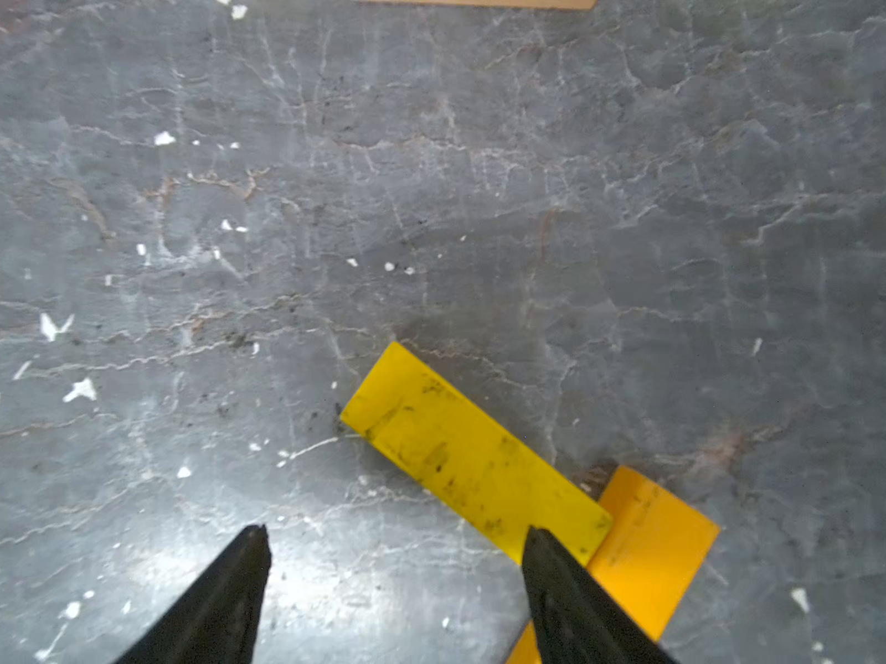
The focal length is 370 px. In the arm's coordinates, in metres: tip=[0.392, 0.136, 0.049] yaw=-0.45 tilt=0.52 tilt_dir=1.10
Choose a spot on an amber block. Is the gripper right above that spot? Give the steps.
Amber block: pixel (648, 547)
Going straight down, the gripper lands at: (402, 488)
Offset right in the image: about 0.079 m
Offset up in the image: about -0.012 m
Image right, in the arm's axes = (cos(yaw), sin(yaw)) = (cos(-0.45), sin(-0.45)) = (0.900, -0.435)
Image up, in the arm's axes = (-sin(yaw), cos(yaw)) = (0.435, 0.900)
Move = offset right * image right + offset up * image up = 0.079 * (0.900, -0.435) + (-0.012) * (0.435, 0.900) = (0.066, -0.045) m
New position = tip + move = (0.392, 0.136) + (0.066, -0.045) = (0.458, 0.091) m
Distance to move = sqrt(0.066^2 + (-0.045)^2) = 0.080 m
Lined up (within 0.02 m)? 0.080 >= 0.02, so no
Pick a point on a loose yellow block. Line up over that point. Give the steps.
Loose yellow block: pixel (470, 459)
Going straight down, the gripper lands at: (402, 488)
Offset right in the image: about 0.022 m
Offset up in the image: about 0.014 m
Image right, in the arm's axes = (cos(yaw), sin(yaw)) = (cos(-0.45), sin(-0.45)) = (0.900, -0.435)
Image up, in the arm's axes = (-sin(yaw), cos(yaw)) = (0.435, 0.900)
Move = offset right * image right + offset up * image up = 0.022 * (0.900, -0.435) + 0.014 * (0.435, 0.900) = (0.026, 0.003) m
New position = tip + move = (0.392, 0.136) + (0.026, 0.003) = (0.418, 0.139) m
Distance to move = sqrt(0.026^2 + 0.003^2) = 0.026 m
Lined up already (within 0.02 m)? 0.026 >= 0.02, so no
